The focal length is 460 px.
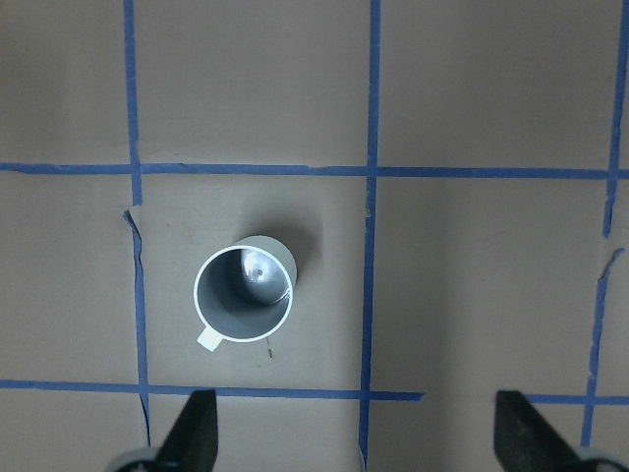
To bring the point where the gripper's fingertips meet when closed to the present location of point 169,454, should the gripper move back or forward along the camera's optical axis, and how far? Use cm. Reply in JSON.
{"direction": "back", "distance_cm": 5.0}

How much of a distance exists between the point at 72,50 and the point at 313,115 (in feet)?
0.807

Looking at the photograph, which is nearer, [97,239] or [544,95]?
[544,95]

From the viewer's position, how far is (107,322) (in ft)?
1.588

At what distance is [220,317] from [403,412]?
9.00 inches

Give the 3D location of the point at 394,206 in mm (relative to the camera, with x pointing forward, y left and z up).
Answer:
(461, -78, 31)

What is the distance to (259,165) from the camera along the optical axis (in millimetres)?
459

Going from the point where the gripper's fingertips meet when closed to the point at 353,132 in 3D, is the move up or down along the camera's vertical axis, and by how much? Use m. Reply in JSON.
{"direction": "up", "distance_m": 0.162}

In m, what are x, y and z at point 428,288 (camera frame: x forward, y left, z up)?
(0.472, -0.116, -0.053)

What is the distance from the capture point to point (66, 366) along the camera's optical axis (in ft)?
1.613

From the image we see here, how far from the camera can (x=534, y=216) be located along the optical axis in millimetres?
460

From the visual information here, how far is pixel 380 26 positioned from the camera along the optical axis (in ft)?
1.440

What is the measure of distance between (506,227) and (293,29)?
289mm

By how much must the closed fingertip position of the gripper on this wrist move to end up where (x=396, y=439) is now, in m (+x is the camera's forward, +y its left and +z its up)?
(0.334, -0.074, -0.161)

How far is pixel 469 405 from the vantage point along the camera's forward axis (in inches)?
19.19

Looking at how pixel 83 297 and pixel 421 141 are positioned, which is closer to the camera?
pixel 421 141

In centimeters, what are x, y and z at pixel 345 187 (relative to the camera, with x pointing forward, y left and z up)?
(46.0, -2.9, 5.1)

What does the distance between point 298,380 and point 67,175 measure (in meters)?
0.320

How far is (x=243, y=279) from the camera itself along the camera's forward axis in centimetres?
47.5

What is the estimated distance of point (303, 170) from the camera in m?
0.459

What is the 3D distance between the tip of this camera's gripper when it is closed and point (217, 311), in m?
0.274

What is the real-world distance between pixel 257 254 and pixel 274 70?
18.4 cm

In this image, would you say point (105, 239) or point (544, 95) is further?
point (105, 239)

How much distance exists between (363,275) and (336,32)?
24.1 centimetres

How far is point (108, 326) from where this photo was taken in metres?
0.485
